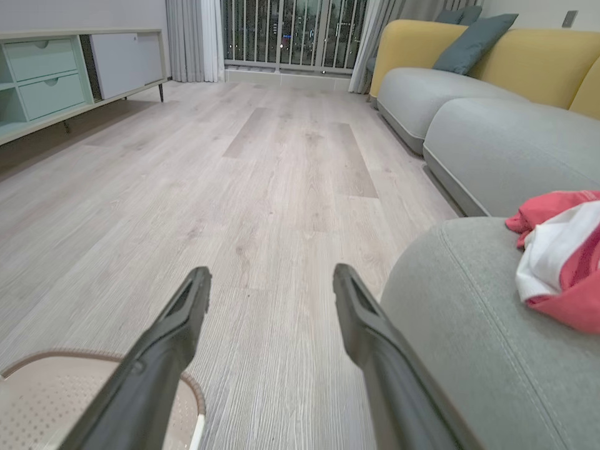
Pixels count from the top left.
Prompt: Estimate the true distance between the spot at pixel column 247, row 167 and the spot at pixel column 104, row 52. I need it in feet.
Response: 4 feet

Prompt: Is the large grey-green fabric seat at pixel column 495, row 350 more than 1.7 feet from where the picture was taken?
Response: no

Prompt: What's the z-distance of the red-and-white garment at pixel column 589, row 263 from the camera? I need it in feet.
Response: 1 foot

Prompt: Between the red-and-white garment at pixel column 589, row 263 and the spot at pixel column 78, row 205, what's the distance? I need it in feet.
Response: 4 feet

